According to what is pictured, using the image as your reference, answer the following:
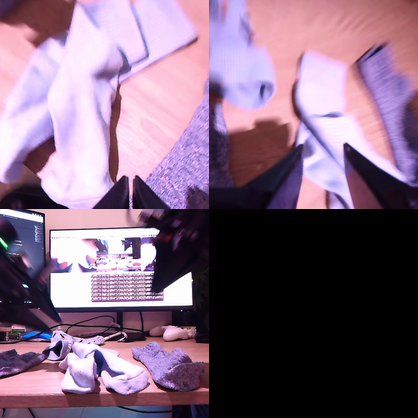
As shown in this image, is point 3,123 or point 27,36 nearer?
point 3,123

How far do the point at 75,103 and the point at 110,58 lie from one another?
2.39 inches

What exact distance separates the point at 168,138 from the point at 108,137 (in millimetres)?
56

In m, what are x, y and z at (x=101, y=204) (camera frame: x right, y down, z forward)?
(-0.001, 0.034, 0.100)

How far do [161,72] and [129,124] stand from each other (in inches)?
2.41

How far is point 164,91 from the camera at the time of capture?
28.5 centimetres

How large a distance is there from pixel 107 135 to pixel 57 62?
0.314 ft

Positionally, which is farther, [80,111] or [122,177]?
[80,111]

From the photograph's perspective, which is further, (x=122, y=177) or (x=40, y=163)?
(x=40, y=163)

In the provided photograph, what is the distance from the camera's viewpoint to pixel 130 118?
0.925ft

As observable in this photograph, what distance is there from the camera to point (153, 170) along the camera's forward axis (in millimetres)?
264

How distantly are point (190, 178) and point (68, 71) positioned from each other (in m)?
0.143

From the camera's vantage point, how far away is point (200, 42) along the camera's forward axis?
0.294m

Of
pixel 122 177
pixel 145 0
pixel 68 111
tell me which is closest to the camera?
pixel 122 177

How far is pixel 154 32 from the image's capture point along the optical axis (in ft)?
0.980

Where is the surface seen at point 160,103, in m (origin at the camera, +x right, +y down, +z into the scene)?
(0.053, -0.001, 0.282)

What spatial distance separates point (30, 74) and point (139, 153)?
13.3 cm

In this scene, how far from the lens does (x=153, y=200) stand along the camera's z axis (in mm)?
102

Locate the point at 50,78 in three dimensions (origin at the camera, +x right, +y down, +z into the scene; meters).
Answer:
(-0.053, -0.026, 0.302)

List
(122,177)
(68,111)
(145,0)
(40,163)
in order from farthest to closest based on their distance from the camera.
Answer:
(145,0), (40,163), (68,111), (122,177)

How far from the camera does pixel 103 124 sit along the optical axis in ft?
0.872

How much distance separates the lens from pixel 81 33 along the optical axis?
298 millimetres

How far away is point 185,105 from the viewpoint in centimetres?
27.8
